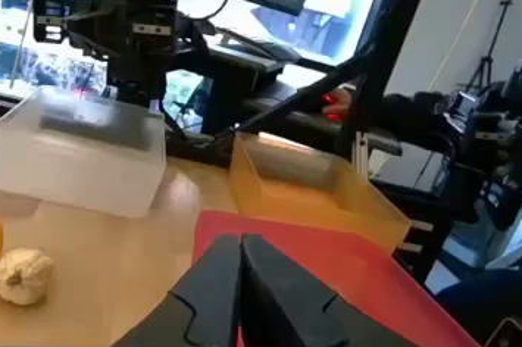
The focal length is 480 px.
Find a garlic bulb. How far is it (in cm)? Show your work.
Position in the image: (22, 271)
Edge pixels: (22, 249), (22, 305)
Size in pixels = 305 - 249 = 56 px
Actual size ≈ 4.0 cm
Distance from the camera = focal length * actual size / size in pixels = 480 * 4.0 / 56 = 34.3 cm
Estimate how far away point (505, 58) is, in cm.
305.3
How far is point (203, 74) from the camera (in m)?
1.037
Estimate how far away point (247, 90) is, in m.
1.060
